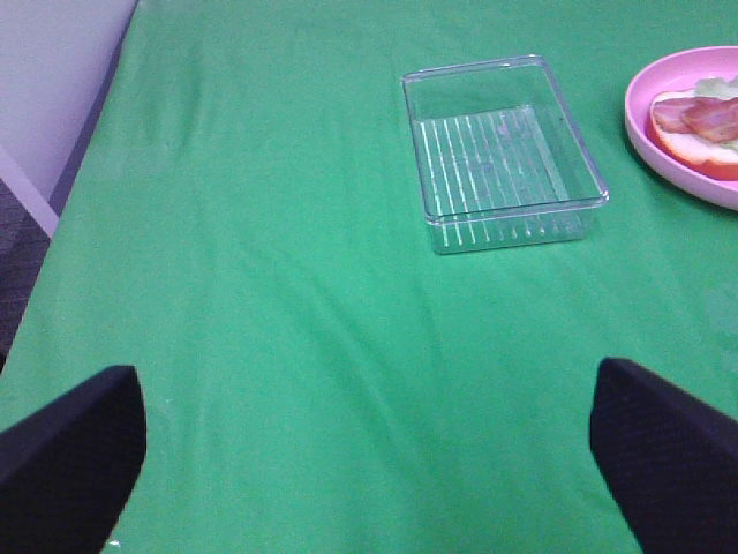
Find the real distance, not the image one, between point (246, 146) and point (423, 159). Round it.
That's roughly 18 centimeters.
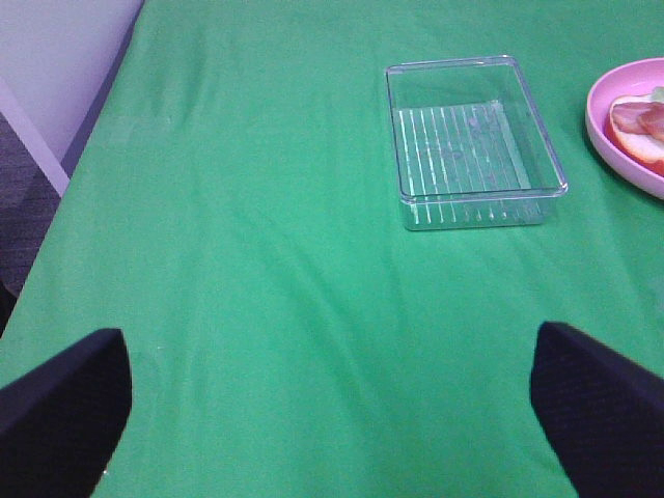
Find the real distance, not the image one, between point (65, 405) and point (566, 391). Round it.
That's roughly 10 centimeters.
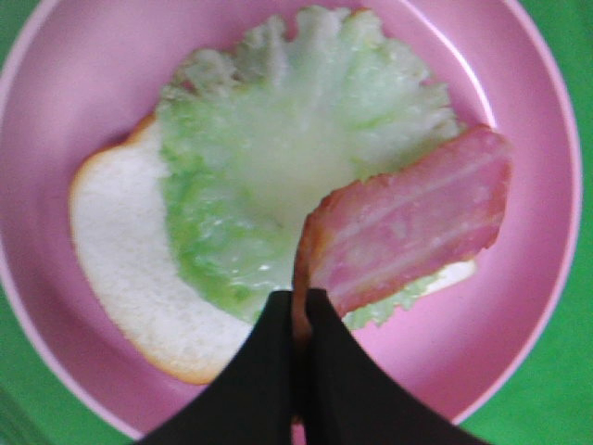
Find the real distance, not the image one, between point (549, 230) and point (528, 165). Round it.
That's roughly 3 centimeters.
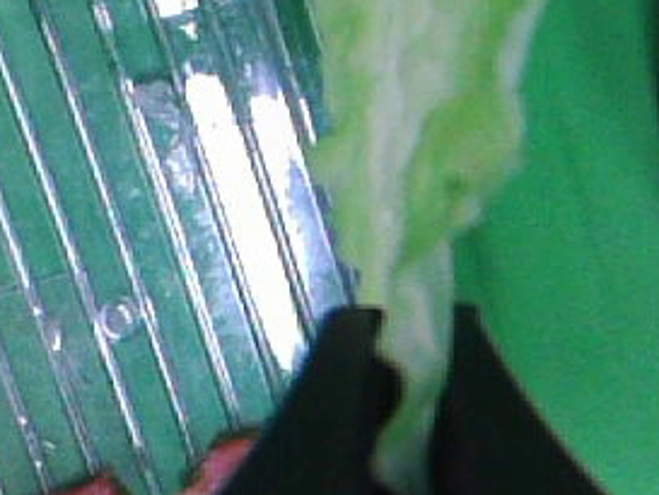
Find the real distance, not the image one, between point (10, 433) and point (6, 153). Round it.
That's roughly 6 centimeters.
